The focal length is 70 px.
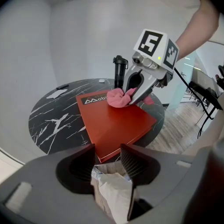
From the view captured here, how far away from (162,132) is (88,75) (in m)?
1.467

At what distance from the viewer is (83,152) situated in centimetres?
6.4

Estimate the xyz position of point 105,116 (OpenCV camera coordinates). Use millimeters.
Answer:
(-18, 13, 170)

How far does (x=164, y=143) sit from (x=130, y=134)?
106.0 cm

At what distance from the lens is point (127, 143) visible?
0.126 meters

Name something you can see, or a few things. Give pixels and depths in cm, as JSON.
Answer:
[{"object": "book", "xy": [117, 127], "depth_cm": 14.7}]

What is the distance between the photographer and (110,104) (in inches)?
6.99

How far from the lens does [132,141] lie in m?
0.135

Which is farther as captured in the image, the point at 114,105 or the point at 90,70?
the point at 90,70

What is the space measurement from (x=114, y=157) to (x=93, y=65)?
3.365 ft

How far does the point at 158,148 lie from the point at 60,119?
1.091 meters

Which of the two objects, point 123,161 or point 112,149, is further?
point 112,149

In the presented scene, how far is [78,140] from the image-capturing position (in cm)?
14.3

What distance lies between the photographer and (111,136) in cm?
12.7

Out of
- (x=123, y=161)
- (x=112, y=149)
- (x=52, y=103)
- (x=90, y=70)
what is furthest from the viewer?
(x=90, y=70)

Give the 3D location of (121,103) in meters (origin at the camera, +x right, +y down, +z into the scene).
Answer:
(0.023, -0.020, 0.165)

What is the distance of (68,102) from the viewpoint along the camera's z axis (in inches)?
10.88

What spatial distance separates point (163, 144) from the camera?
77.2 centimetres
